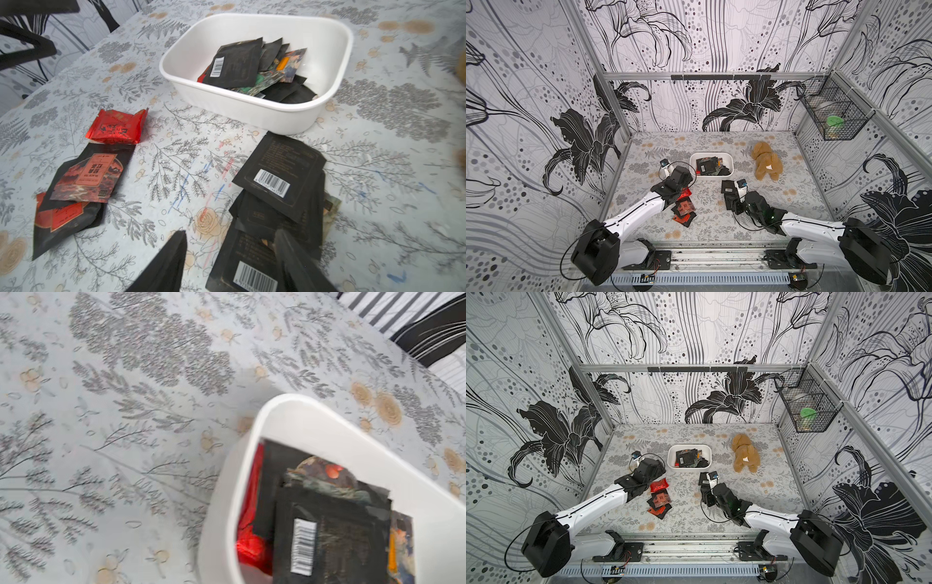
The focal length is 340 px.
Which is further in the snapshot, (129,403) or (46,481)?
(129,403)

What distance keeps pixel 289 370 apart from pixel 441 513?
0.182m

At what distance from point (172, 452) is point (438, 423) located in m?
0.377

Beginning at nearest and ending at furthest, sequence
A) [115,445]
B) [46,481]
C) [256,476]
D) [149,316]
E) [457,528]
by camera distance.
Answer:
[46,481] < [115,445] < [256,476] < [149,316] < [457,528]

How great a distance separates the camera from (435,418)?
0.502m

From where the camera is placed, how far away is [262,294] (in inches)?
16.13

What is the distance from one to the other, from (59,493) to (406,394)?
1.417 feet

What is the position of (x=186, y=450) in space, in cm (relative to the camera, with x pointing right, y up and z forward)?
(-4.0, -1.0, 27.9)

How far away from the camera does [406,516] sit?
1.142ft

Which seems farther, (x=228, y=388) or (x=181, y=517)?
(x=228, y=388)

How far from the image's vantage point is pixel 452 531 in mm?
344

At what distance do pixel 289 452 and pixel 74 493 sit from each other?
0.567 feet

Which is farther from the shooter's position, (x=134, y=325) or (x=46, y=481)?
(x=134, y=325)

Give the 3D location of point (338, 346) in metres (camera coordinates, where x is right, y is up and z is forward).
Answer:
(0.115, 0.097, 0.447)

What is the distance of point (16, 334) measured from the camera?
23.5 centimetres

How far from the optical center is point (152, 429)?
269mm

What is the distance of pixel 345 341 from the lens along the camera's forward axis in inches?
18.09

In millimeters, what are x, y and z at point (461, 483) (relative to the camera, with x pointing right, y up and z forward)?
(263, -54, 477)

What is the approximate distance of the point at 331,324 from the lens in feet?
1.500

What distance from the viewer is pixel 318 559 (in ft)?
0.855

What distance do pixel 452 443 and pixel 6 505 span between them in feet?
1.676

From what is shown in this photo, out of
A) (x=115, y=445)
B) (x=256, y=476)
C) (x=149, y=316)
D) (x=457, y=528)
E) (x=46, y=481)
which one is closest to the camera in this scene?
(x=46, y=481)
